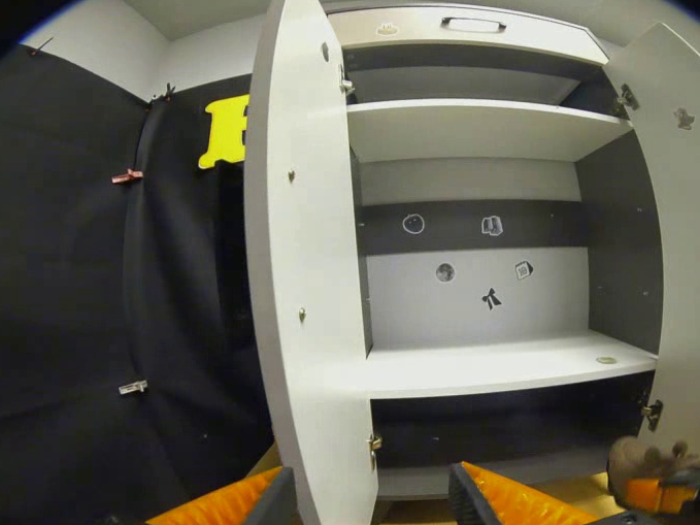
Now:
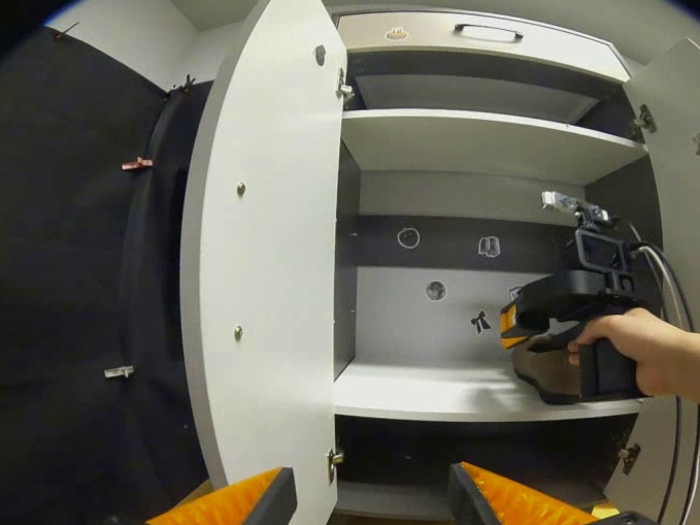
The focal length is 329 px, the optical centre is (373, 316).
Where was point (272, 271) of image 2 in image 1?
[318, 257]
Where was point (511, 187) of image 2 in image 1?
[507, 168]
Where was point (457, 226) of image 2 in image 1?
[458, 209]
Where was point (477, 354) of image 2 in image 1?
[492, 329]
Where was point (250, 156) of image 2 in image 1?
[292, 145]
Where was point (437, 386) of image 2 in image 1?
[459, 362]
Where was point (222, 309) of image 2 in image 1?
[289, 292]
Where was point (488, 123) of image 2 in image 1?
[483, 109]
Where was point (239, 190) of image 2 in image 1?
[290, 176]
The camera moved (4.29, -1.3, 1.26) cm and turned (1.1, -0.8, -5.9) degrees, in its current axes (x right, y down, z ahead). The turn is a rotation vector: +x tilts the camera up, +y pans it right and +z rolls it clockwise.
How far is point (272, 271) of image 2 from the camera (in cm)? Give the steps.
Match in image 1: (318, 257)
Lens distortion: too large to triangulate
Estimated depth ≈ 24.1 cm
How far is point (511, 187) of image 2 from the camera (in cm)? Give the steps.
Match in image 1: (507, 168)
Lens distortion: too large to triangulate
Estimated depth ≈ 61.3 cm
